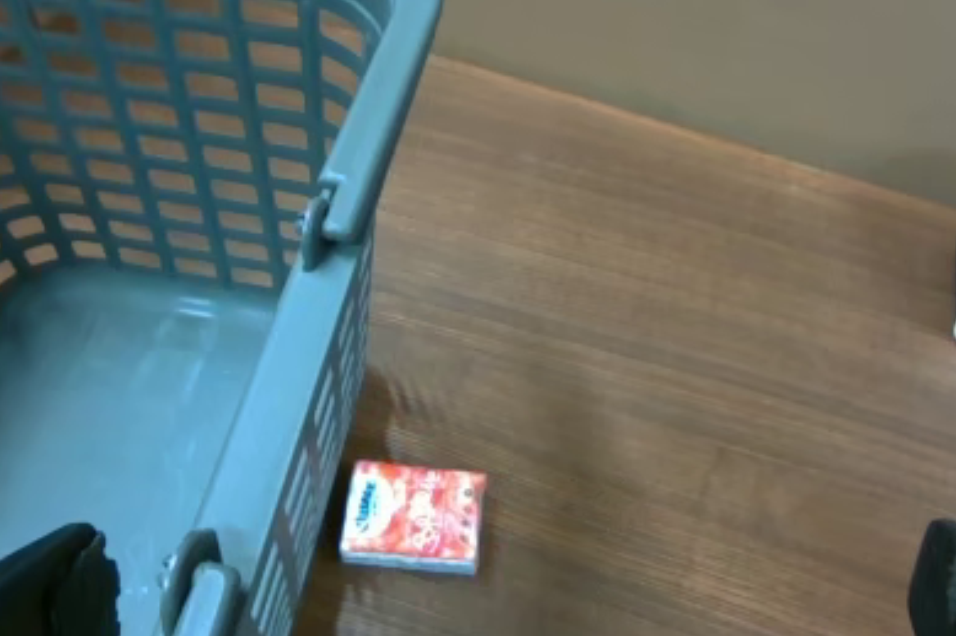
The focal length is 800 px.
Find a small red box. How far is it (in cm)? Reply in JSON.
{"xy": [411, 507], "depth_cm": 42.9}
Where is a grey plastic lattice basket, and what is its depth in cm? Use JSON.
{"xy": [79, 57], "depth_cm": 38.6}
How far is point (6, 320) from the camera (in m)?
0.469
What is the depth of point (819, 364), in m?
0.543
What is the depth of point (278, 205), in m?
0.436
